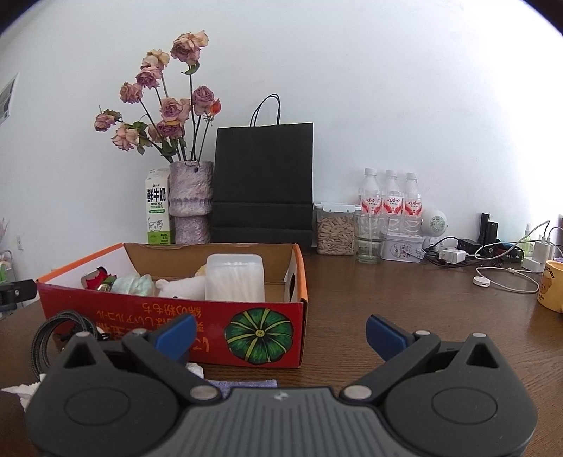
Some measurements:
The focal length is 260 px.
Is it the case that point x=389, y=87 lies farther from the camera than the red box at x=211, y=334? Reply YES or NO. Answer: YES.
From where the camera stands, is point x=437, y=387 or point x=371, y=82 closer? Answer: Point x=437, y=387.
whats closer to the camera point x=432, y=110 or point x=283, y=375 Answer: Point x=283, y=375.
Point x=426, y=133 closer than point x=266, y=268? Reply YES or NO. Answer: NO.
